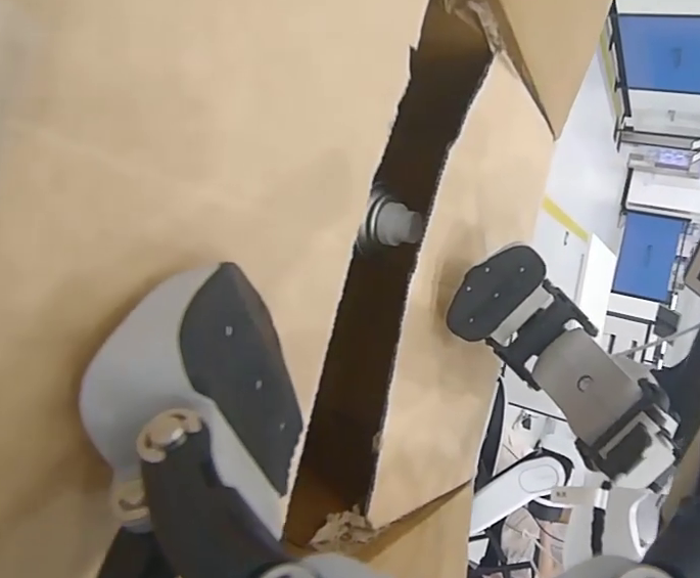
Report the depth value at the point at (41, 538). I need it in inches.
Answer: 4.1 inches
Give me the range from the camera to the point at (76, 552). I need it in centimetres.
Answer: 10.9 centimetres
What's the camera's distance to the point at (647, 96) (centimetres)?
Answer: 404.9 centimetres
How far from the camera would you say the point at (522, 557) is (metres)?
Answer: 2.227 metres
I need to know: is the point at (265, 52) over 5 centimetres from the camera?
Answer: Yes
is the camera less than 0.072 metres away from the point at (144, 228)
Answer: No
